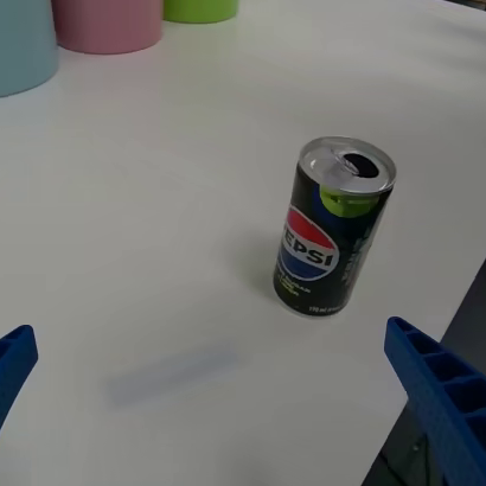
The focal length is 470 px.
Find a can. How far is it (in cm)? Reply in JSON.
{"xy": [332, 226], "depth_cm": 24.6}
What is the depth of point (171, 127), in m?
0.458
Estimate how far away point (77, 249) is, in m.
0.328
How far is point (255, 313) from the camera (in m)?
0.295
